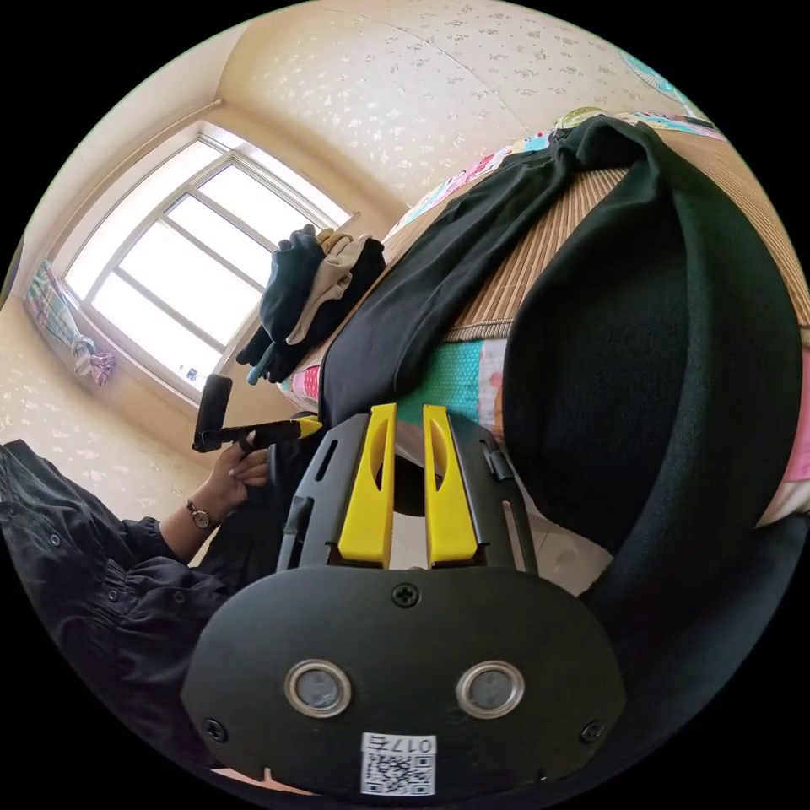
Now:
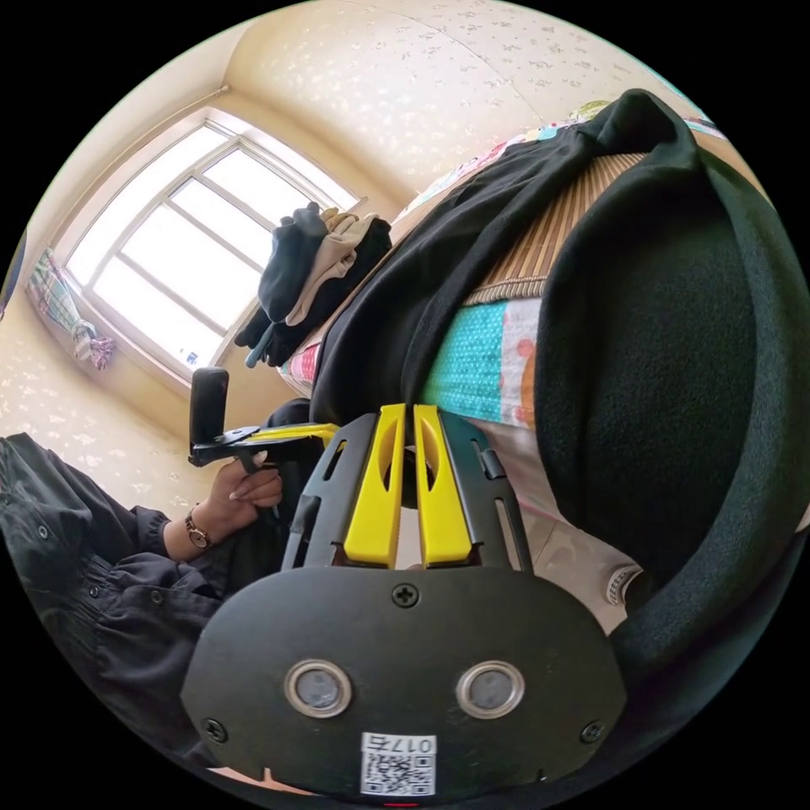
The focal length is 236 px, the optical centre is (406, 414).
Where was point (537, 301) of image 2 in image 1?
[505, 341]
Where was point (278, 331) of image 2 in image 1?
[278, 349]
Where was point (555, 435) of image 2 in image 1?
[520, 448]
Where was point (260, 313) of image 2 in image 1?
[260, 332]
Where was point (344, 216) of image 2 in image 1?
[339, 237]
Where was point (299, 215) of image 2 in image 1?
[297, 239]
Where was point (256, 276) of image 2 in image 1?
[254, 293]
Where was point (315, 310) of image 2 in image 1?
[313, 330]
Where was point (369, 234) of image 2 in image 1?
[364, 255]
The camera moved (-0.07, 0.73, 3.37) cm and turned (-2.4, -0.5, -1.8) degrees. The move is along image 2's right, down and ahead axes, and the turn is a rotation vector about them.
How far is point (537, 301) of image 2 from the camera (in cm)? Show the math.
Match in image 1: (505, 341)
Lens distortion: too large to triangulate
Estimated depth ≈ 10.1 cm
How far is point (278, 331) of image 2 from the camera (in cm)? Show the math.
Match in image 1: (278, 349)
Lens distortion: too large to triangulate
Estimated depth ≈ 65.0 cm
